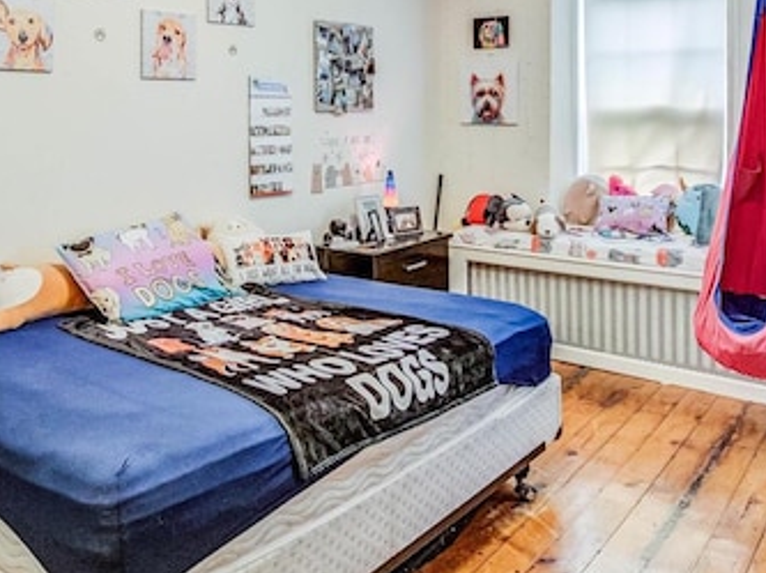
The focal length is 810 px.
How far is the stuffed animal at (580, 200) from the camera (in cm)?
451.6
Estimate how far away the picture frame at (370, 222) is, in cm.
428.5
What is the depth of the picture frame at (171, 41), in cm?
344.7
